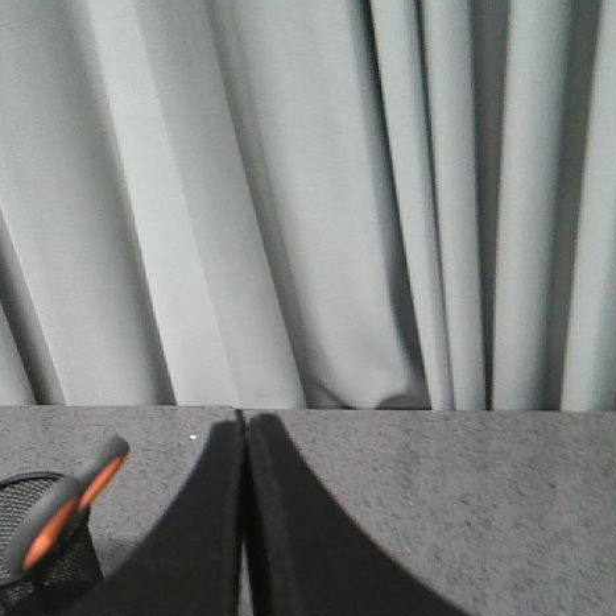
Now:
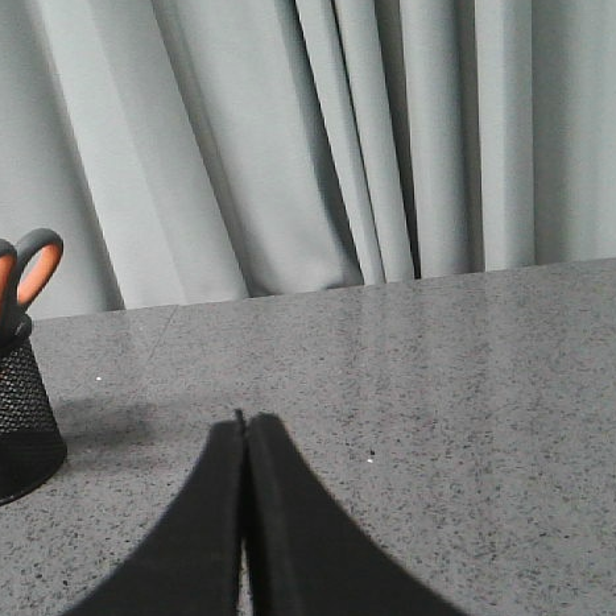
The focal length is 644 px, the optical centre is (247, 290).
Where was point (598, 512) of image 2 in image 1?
out of view
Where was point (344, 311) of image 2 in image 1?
[407, 446]
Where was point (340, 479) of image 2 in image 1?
out of view
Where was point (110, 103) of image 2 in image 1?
[175, 210]
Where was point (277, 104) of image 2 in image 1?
[351, 218]
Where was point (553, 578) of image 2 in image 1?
out of view
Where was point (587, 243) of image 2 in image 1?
out of view
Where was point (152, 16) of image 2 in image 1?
[226, 125]
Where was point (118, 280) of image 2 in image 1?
[170, 374]
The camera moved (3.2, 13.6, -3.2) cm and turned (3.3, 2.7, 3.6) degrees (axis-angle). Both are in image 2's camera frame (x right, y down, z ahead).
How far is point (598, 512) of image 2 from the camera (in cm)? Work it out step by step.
In image 1: out of view, so can't triangulate
Estimated depth ≈ 31.5 cm
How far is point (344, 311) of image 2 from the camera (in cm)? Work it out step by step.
In image 1: (407, 446)
Lens distortion: small
Without the rotation = (407, 446) rotated by (-3.3, -2.7, -3.6) degrees = (388, 474)
Shift in y = 474 - 311 = 163 px
Pixels from centre = 474 - 290 = 184 px
Depth = (focal length * move down - pixels from centre * move ahead) / shift = (644 * 13.6 - 184 * (-3.2)) / 163 = (8758.4 - (-588.8)) / 163 = 9347.2 / 163 = 57.3 cm
